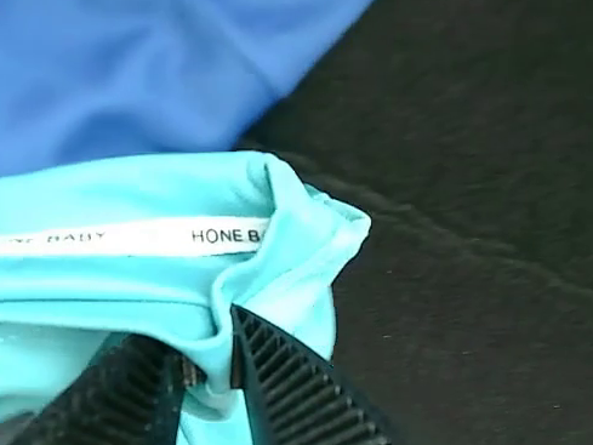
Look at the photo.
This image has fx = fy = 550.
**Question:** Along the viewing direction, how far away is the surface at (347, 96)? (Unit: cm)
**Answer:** Approximately 18.7 cm.

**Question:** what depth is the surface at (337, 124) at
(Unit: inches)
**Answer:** Approximately 7.4 in.

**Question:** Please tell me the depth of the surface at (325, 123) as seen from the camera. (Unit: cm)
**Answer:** Approximately 18.8 cm.

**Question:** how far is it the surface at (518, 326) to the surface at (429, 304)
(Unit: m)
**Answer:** Approximately 0.036 m.

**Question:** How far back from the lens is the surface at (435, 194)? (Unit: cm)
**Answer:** Approximately 19.6 cm.

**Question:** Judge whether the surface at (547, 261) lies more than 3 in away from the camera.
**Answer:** Yes.

